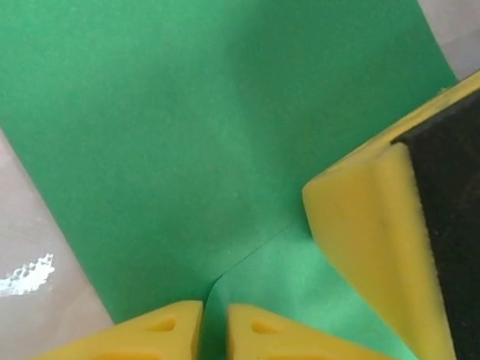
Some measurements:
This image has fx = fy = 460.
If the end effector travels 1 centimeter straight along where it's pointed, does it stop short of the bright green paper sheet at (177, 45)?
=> yes
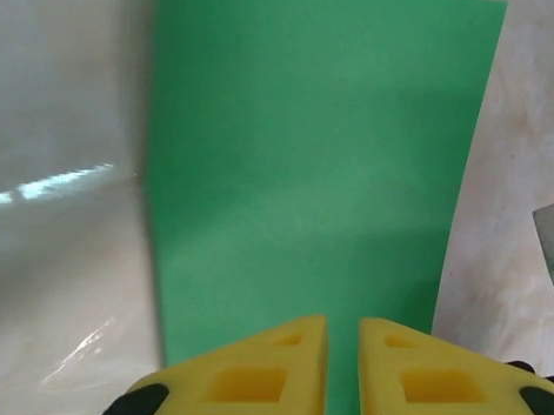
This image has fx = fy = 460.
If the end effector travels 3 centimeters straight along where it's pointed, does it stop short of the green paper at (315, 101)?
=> yes
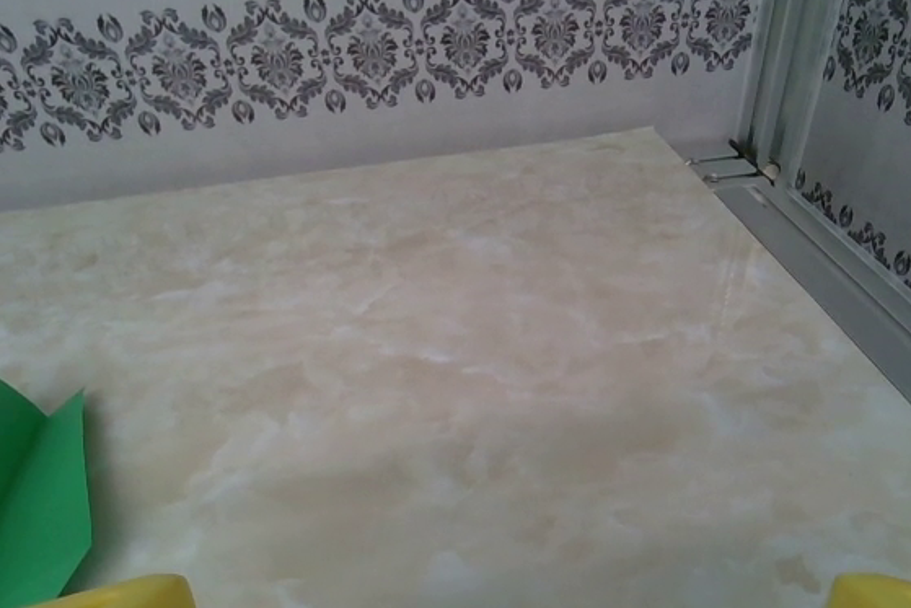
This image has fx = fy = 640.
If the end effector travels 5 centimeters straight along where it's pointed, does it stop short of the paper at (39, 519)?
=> yes
